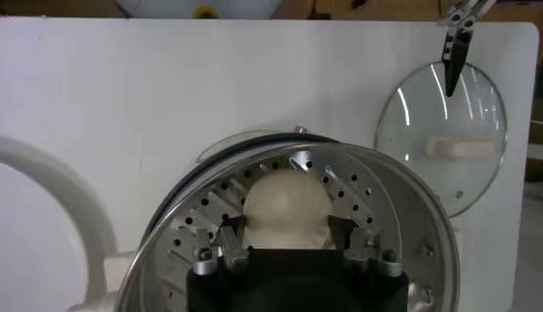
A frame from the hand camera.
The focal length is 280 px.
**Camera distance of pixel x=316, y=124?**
43.3 cm

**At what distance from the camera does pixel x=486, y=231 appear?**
55.6 cm

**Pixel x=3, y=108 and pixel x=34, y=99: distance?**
3.2 cm

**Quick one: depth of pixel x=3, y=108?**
32.6 cm

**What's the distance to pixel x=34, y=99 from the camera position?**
33.3 cm

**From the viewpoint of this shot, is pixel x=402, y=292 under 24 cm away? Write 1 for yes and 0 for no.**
1

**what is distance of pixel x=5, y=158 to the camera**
33.1 cm

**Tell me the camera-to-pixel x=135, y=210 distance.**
38.0 cm

